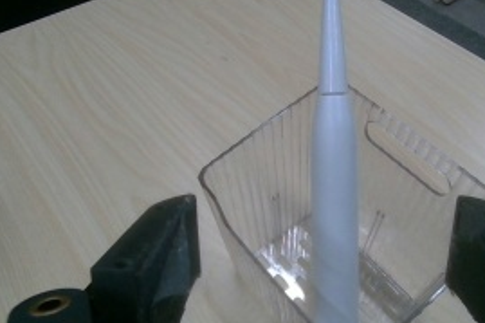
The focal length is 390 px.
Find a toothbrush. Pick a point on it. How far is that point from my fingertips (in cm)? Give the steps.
Where the fingertips would meet: at (318, 215), depth ≈ 11.2 cm
Toothbrush: at (334, 136), depth ≈ 19.2 cm
Forward = object depth - fingertip depth = 19.2 - 11.2 = 8.0 cm
Right of the fingertips ≈ 1.4 cm
Down from the fingertips ≈ -3.4 cm
Total distance = √(forward² + right² + down²) = √(8.0² + 1.4² + (-3.4)²) = 8.8 cm
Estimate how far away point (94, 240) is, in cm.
27.9
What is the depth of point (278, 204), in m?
0.251
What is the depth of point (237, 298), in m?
0.256
